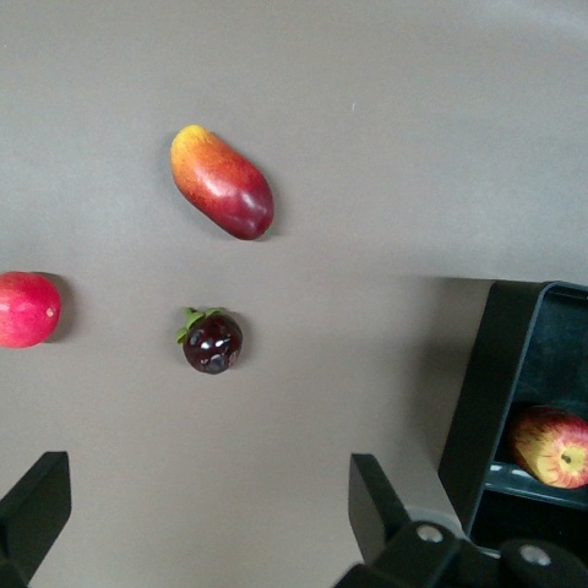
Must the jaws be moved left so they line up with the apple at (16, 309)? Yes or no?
Yes
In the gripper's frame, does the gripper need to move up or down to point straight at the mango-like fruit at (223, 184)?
Go up.
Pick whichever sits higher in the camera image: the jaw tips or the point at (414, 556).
In the camera image, the jaw tips appear higher than the point at (414, 556).
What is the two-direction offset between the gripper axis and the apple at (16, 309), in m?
You'd move 0.200 metres left and 0.028 metres up.
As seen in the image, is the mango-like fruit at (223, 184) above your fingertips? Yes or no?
Yes.
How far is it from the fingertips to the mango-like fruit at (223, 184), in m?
My estimate: 0.307 metres.
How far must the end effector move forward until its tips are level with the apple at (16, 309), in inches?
The apple at (16, 309): 11.2 inches.
